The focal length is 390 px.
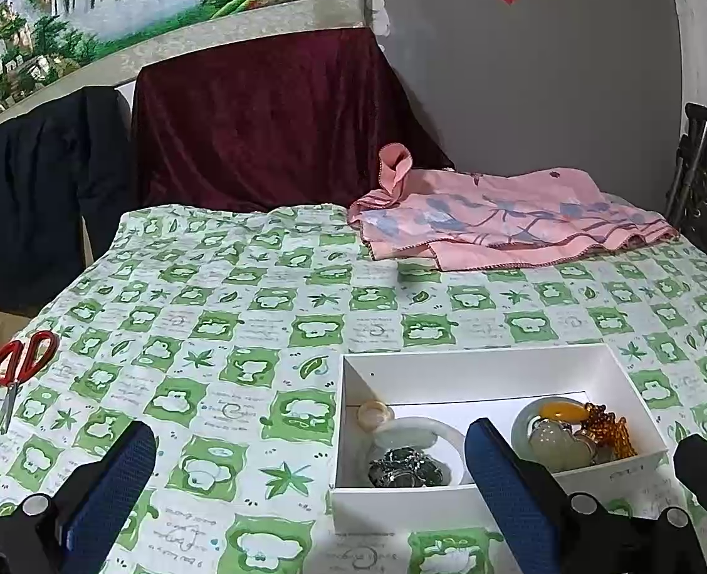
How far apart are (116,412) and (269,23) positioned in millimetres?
717

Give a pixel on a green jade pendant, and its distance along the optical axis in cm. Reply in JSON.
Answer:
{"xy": [558, 441], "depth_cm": 19.2}

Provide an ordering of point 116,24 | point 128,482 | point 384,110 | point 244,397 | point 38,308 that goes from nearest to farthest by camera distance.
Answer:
point 128,482 → point 244,397 → point 384,110 → point 116,24 → point 38,308

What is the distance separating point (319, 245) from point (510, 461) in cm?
40.4

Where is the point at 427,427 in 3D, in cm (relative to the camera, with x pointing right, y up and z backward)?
(4.7, -8.5, -22.4)

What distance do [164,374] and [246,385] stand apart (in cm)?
7.3

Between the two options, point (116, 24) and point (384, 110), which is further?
point (116, 24)

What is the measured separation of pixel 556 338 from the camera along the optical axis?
30.0 cm

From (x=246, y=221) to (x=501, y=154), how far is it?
0.55 metres

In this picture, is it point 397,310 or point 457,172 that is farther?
point 457,172

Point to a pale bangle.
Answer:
[413, 432]

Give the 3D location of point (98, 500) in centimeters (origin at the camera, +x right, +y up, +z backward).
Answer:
(-5.6, -4.7, -6.2)

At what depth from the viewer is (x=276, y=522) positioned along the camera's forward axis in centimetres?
17.2

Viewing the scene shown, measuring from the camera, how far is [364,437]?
22.1 cm

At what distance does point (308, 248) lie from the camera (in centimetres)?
46.7

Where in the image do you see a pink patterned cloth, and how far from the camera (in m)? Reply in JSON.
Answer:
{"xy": [504, 225], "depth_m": 0.474}

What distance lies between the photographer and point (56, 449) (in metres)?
0.20

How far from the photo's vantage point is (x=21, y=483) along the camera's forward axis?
166 mm

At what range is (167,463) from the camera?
20.1 centimetres

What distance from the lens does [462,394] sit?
0.795ft

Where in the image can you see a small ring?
[374, 413]
